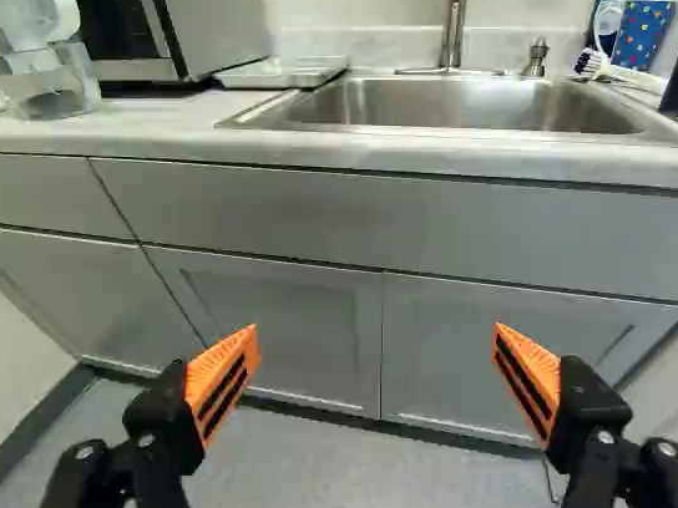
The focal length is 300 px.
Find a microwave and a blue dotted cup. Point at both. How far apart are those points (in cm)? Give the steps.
Microwave: at (166, 18), depth ≈ 48.5 cm
Blue dotted cup: at (648, 16), depth ≈ 53.4 cm
Difference in the image plane ≈ 86.8 cm
Depth difference = 53.4 - 48.5 = 4.9 cm
Straight-line distance = sqrt(difference in the image plane^2 + depth difference^2) = sqrt(86.8^2 + 4.9^2) = 86.9 cm
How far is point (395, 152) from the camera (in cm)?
35.5
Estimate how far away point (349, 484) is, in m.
0.762
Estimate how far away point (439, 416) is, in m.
0.776
